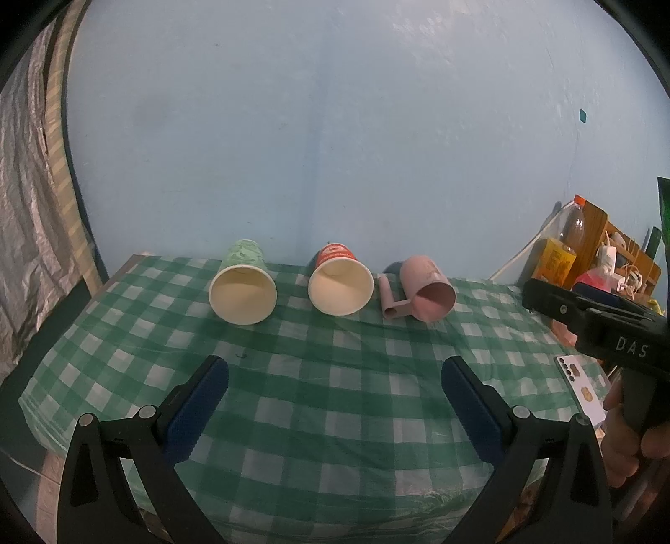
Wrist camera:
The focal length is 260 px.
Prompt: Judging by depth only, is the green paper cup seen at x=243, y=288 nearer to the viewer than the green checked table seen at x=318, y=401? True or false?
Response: false

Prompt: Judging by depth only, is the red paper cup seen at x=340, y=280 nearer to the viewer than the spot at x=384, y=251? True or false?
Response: true

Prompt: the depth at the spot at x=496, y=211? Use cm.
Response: about 42.1 cm

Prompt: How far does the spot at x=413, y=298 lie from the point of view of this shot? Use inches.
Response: about 14.0 in

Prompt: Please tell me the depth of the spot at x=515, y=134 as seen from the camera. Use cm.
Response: about 32.8 cm

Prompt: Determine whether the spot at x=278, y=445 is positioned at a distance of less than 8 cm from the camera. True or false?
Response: false

